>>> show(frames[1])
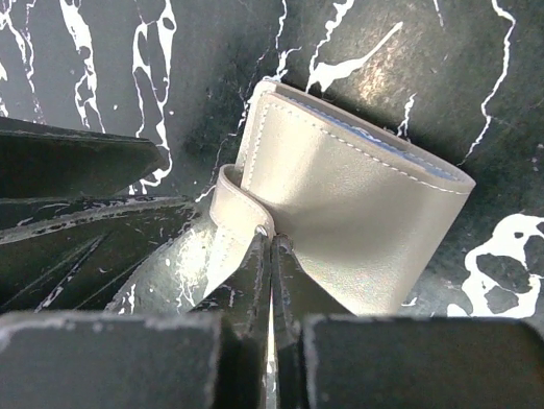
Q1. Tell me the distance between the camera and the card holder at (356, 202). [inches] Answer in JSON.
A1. {"result_in": 5.1}

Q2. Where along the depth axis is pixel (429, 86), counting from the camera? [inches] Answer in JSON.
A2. {"result_in": 4.9}

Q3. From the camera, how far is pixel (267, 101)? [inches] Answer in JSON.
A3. {"result_in": 5.4}

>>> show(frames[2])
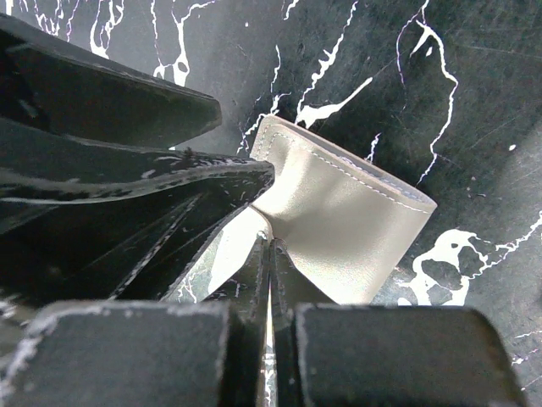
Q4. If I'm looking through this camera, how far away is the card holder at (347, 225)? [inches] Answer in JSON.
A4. {"result_in": 5.4}

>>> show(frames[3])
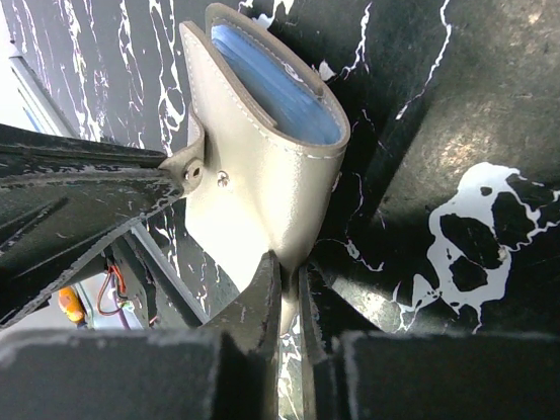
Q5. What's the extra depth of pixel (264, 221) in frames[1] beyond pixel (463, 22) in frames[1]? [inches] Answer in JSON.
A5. {"result_in": 1.3}

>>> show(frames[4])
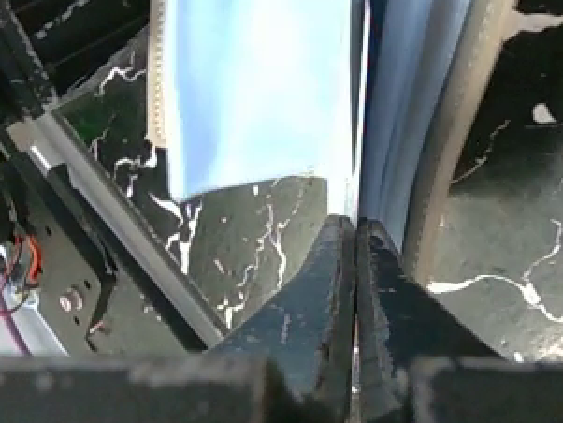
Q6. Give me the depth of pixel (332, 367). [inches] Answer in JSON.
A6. {"result_in": 3.1}

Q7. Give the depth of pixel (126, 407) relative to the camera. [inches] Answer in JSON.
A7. {"result_in": 1.4}

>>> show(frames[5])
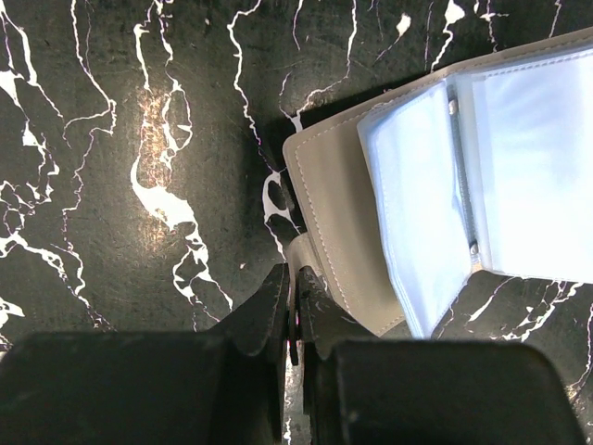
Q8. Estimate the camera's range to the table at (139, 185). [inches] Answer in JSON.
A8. {"result_in": 5.9}

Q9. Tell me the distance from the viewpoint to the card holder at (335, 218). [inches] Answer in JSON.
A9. {"result_in": 5.8}

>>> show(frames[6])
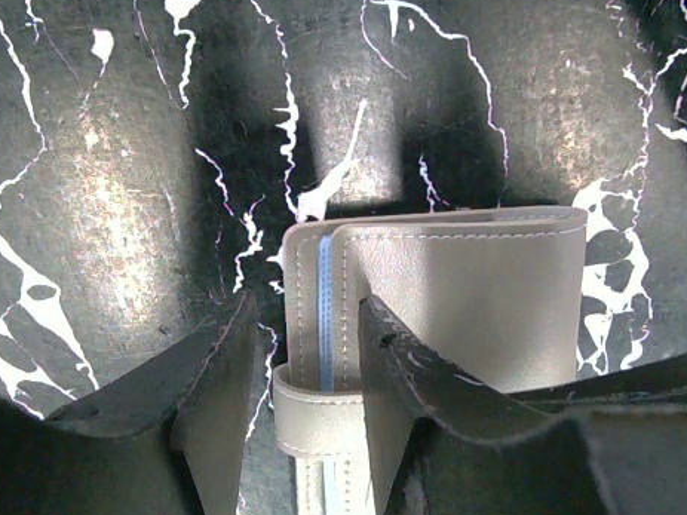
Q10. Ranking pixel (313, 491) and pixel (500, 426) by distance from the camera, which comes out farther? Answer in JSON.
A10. {"result": "pixel (313, 491)"}

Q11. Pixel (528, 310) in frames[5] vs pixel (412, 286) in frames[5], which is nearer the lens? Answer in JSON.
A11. {"result": "pixel (412, 286) in frames[5]"}

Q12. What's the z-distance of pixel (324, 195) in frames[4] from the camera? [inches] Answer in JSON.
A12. {"result_in": 10.5}

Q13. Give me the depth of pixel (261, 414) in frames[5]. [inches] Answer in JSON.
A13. {"result_in": 2.4}

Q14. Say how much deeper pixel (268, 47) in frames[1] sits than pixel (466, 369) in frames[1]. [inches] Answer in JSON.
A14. {"result_in": 4.6}

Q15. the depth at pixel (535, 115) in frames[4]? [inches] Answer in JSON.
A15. {"result_in": 7.6}

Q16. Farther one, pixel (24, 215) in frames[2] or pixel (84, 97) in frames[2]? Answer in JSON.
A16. {"result": "pixel (84, 97) in frames[2]"}

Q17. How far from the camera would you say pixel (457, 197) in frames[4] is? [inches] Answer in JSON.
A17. {"result_in": 8.8}

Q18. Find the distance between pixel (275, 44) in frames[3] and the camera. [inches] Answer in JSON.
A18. {"result_in": 4.7}

